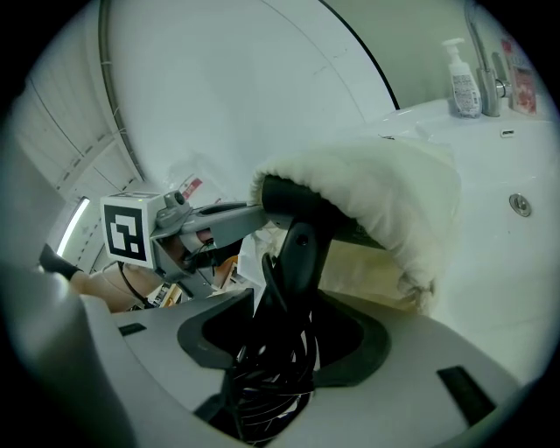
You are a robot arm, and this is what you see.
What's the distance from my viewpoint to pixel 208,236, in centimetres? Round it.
Looks like 13 cm.

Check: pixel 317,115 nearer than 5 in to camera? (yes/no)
no

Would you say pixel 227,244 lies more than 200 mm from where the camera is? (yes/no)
no

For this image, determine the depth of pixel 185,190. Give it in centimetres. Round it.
About 82 cm from the camera.

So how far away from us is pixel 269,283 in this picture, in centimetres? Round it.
About 9 cm from the camera.

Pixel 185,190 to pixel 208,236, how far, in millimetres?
Just about 968 mm.

